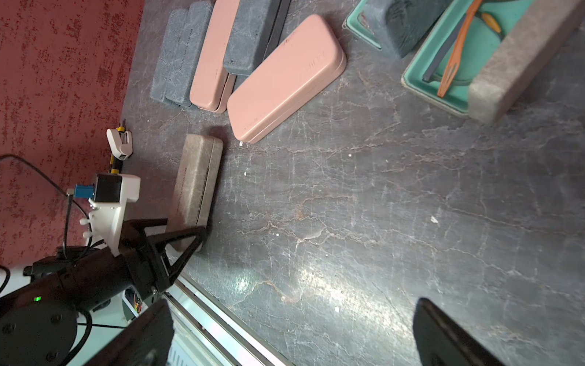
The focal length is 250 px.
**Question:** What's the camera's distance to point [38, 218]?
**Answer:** 59.3 centimetres.

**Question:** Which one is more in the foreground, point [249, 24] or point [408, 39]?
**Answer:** Point [408, 39].

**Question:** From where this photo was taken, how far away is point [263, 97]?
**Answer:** 30.1 centimetres.

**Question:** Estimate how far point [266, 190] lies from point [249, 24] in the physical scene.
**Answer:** 20.6 centimetres.

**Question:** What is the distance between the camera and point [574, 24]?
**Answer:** 13.3 centimetres.

